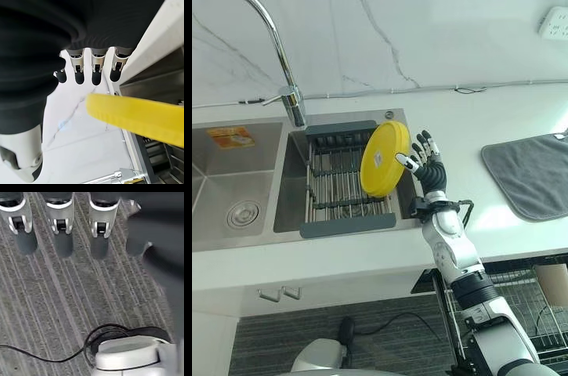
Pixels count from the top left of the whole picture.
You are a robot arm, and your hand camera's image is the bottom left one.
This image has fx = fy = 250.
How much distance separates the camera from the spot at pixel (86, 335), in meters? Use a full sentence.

Relative to the camera, the spot at pixel (86, 335) sits at a depth of 0.655 m.

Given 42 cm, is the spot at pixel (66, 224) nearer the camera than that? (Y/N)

Y.

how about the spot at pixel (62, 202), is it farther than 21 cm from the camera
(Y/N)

N.

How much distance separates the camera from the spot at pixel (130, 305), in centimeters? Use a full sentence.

The distance from the camera to the spot at pixel (130, 305) is 66.2 cm.

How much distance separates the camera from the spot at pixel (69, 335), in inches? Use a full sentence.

The camera is separated from the spot at pixel (69, 335) by 25.9 in.

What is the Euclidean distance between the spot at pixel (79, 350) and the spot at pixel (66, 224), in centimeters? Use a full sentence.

Measured in 3D, the distance from the spot at pixel (79, 350) to the spot at pixel (66, 224) is 51.8 cm.

